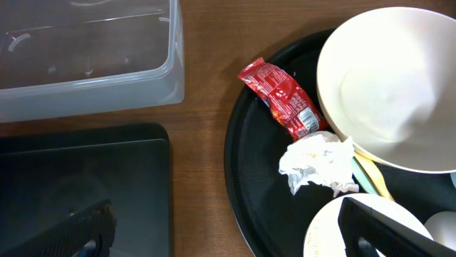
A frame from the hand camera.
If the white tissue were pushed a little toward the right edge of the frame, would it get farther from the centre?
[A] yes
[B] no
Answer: [A]
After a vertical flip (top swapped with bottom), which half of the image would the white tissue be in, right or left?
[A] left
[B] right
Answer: [B]
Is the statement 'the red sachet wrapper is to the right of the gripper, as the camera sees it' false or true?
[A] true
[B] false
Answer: [A]
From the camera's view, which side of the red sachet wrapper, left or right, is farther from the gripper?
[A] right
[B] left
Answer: [A]
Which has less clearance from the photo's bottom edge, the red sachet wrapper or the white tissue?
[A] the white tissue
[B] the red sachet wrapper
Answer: [A]
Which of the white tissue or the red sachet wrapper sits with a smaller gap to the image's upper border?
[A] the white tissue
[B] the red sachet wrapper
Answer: [B]
